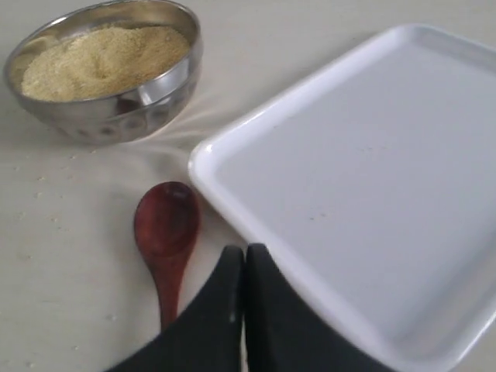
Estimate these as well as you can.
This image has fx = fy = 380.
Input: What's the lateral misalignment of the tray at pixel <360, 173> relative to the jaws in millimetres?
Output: right by 79
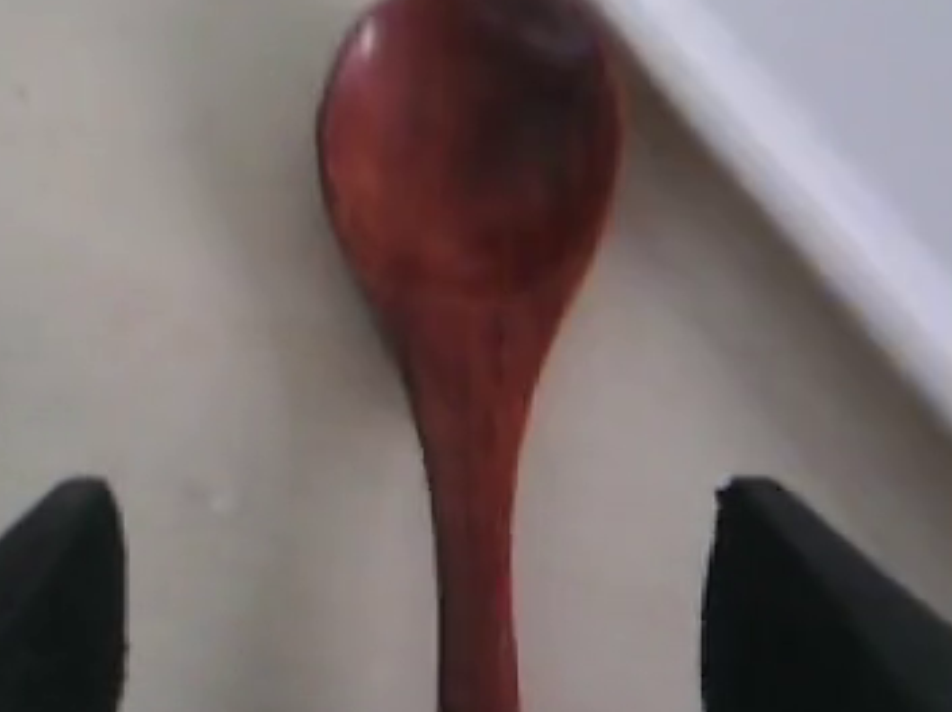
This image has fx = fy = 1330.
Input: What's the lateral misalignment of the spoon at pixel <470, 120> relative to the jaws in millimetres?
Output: right by 7
